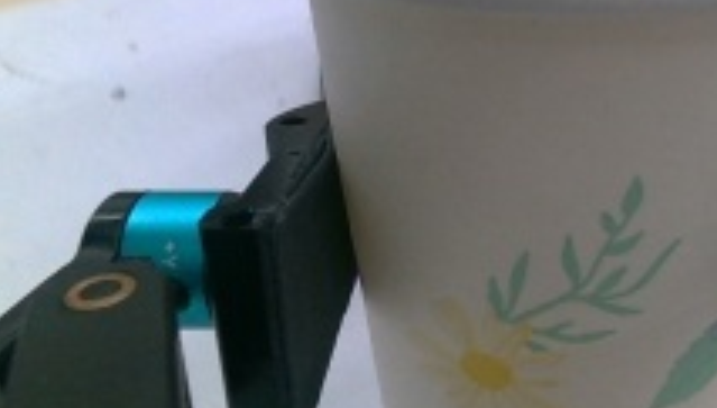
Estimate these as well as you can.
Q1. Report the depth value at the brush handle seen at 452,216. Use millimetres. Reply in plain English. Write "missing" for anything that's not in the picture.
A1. missing

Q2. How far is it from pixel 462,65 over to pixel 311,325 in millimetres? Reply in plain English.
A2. Best guess: 37 mm.

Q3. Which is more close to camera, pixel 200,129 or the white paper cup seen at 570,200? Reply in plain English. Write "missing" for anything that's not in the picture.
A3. That's the white paper cup seen at 570,200.

